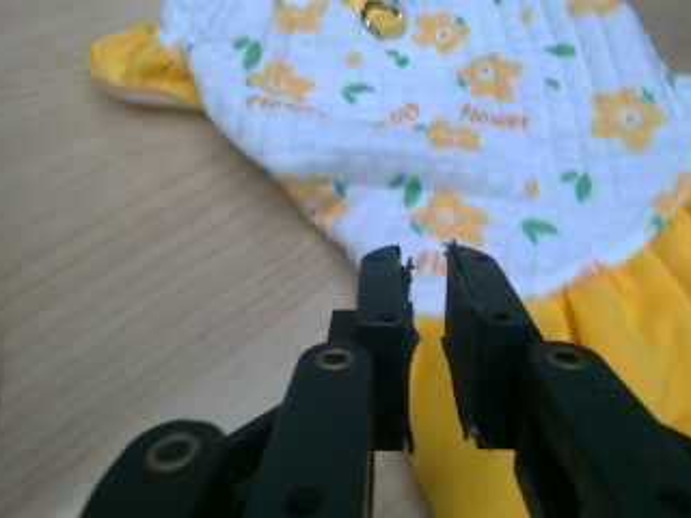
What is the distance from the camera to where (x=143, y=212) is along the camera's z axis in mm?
188

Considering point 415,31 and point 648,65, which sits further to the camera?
point 415,31

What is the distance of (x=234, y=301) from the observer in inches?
6.64

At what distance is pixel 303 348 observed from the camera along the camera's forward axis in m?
0.16

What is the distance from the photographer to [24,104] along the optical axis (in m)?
0.22

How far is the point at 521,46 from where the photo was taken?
0.719 ft

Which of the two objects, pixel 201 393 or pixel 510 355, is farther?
pixel 201 393

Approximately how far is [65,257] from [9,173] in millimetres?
52

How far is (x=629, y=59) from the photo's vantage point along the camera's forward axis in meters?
0.21

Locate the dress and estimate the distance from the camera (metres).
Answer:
[458,108], 0.201 metres

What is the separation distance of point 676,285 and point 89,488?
0.657ft

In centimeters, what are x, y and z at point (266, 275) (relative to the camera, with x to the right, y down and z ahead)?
(-2.8, 0.6, 17.4)

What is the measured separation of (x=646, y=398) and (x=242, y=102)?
0.18 metres

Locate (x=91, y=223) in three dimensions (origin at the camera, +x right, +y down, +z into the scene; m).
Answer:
(-0.097, -0.014, 0.186)

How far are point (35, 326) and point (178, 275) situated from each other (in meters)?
0.05

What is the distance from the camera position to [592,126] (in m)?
0.19

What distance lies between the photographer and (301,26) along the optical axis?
218mm

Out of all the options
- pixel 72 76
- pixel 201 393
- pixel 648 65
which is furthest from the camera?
pixel 72 76
